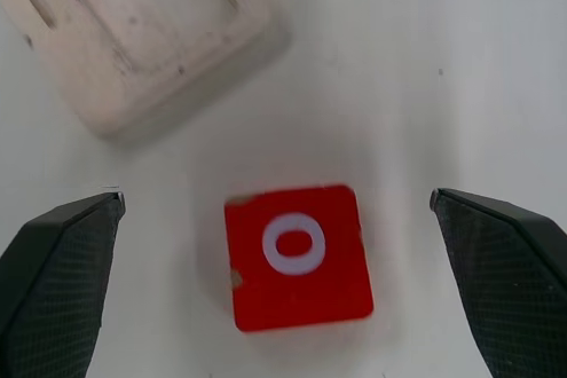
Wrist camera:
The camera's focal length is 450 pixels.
object width the block - 3cm
